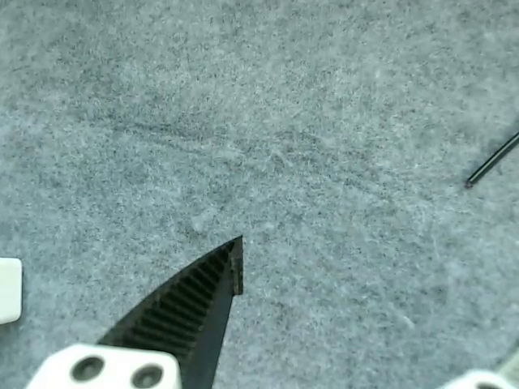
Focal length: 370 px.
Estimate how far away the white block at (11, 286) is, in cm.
16.8
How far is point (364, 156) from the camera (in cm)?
16.8
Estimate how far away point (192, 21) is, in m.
0.184
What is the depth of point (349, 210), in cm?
16.6
